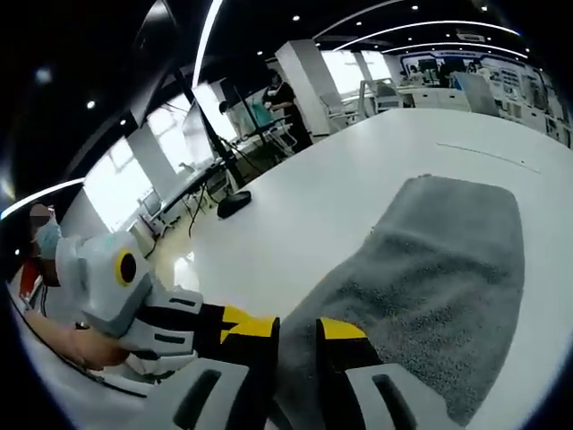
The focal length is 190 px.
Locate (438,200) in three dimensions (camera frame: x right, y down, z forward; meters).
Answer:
(0.194, -0.038, 0.198)

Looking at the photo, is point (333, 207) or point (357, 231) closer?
point (357, 231)

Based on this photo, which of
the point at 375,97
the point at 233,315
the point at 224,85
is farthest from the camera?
the point at 375,97

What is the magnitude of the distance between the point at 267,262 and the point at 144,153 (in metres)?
4.06

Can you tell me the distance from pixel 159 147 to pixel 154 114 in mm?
756

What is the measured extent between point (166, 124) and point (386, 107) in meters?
3.91

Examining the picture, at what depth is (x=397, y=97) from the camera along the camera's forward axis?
180.3 centimetres

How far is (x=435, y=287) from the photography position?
124 millimetres

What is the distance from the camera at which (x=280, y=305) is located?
185 millimetres

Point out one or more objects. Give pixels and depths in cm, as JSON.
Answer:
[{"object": "towel", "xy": [448, 278], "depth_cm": 12.4}]

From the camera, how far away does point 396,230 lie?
195 millimetres

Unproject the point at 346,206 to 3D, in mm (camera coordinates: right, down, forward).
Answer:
(78, -32, 274)

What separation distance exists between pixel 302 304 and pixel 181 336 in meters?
0.11

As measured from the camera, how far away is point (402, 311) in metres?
0.12

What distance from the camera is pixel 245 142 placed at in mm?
2032

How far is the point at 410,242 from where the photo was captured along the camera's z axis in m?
0.17

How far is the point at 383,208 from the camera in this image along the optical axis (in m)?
0.24

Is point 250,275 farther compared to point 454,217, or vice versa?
point 250,275
